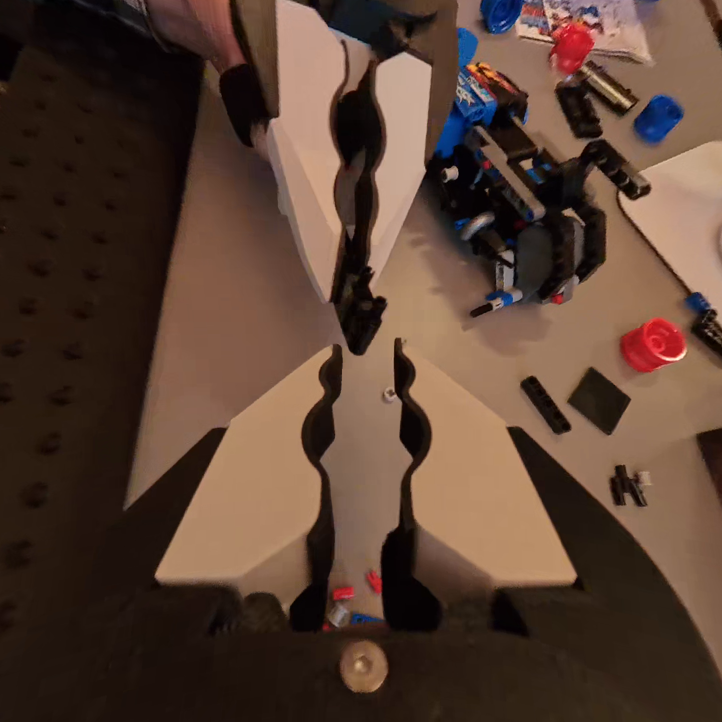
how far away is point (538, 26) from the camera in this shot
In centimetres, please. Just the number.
39.8
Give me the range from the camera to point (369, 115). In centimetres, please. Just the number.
16.8
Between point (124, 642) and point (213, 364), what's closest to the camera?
point (124, 642)
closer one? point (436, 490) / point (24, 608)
point (436, 490)
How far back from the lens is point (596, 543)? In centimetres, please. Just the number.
6.6
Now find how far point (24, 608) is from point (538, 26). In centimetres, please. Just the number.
55.9
